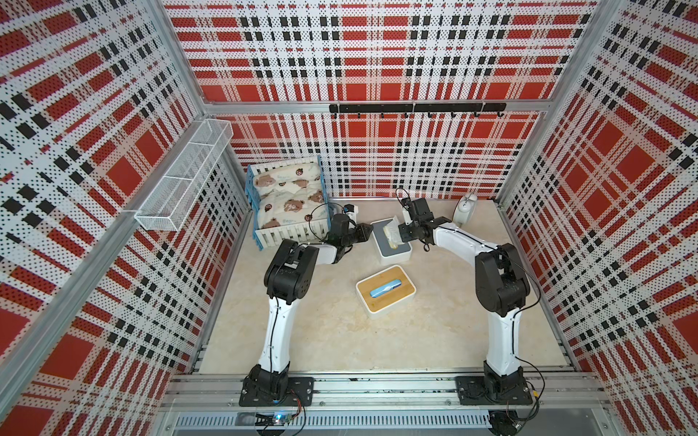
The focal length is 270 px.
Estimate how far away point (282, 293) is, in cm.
61.8
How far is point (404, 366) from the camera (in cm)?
79.5
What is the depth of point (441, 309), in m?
0.912
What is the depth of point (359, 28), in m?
0.753
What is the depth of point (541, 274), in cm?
100.4
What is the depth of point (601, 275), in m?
0.752
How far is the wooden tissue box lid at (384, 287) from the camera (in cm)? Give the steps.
True span ~ 17.6 cm
Opposite edges: (362, 298), (407, 276)
Span in the image = sqrt((407 - 362)**2 + (298 - 276)**2) = 50 px
Distance from the camera = focal length * true span / span in the image = 270 * 17.6 / 50 = 95.0 cm
